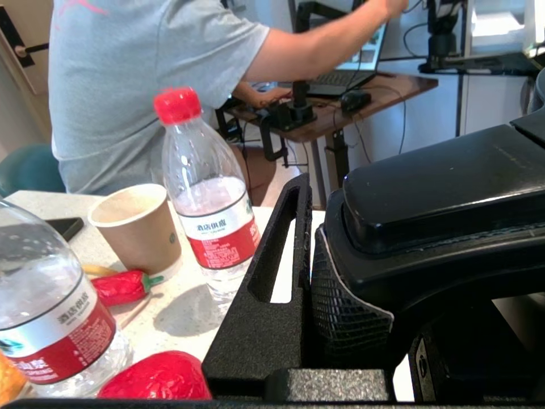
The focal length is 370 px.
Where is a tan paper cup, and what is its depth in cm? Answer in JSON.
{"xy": [136, 226], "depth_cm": 37.1}
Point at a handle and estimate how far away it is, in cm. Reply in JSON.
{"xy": [22, 51], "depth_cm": 159.6}
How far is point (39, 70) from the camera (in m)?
1.68
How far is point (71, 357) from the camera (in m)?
0.25
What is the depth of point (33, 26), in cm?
162.4
